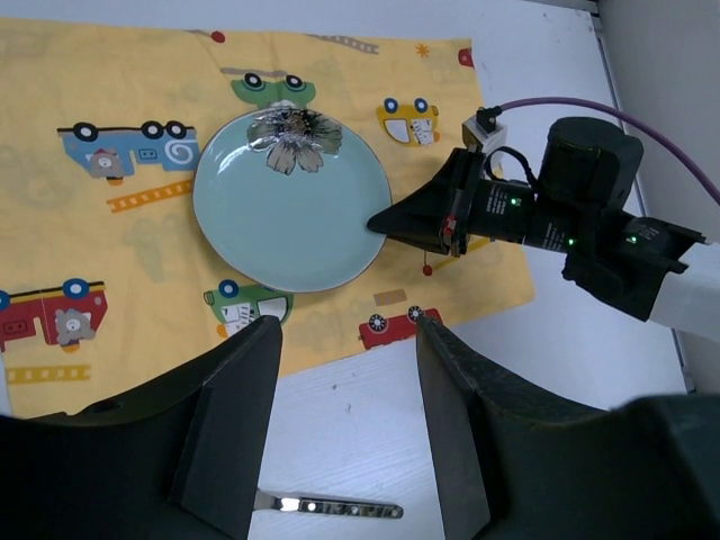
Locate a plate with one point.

[287, 207]

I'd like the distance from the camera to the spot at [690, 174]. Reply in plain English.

The spot at [690, 174] sits about 691 millimeters away.

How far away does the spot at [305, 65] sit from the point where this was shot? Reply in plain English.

That's 494 millimeters.

